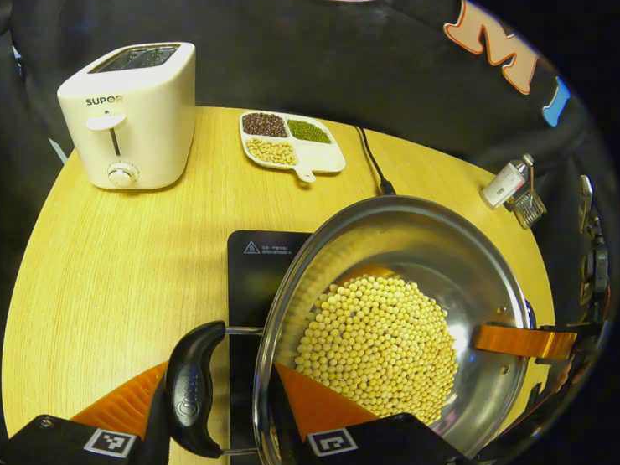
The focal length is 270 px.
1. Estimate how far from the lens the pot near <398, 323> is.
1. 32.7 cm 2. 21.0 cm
2. 21.0 cm
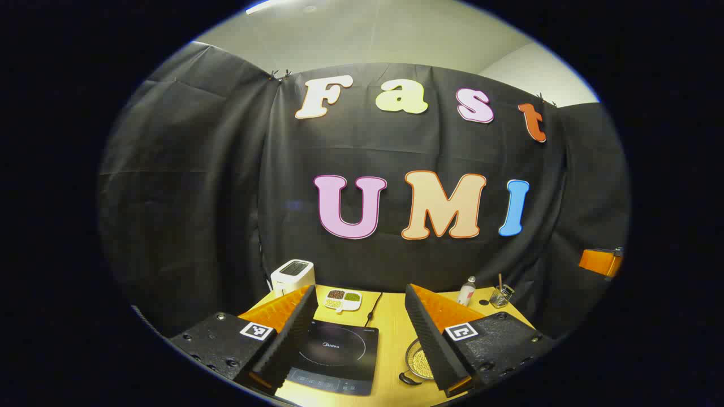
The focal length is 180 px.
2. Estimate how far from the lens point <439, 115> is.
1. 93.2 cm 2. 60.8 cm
2. 60.8 cm
